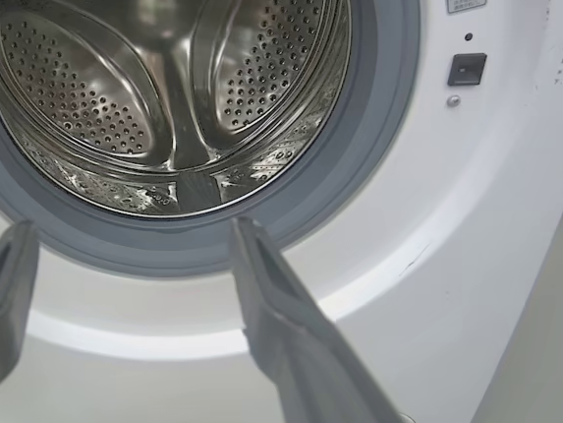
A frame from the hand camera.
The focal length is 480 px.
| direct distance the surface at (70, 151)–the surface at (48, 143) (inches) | 1.5 |
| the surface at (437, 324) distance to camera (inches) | 19.3 |
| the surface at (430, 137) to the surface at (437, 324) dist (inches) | 7.0 |
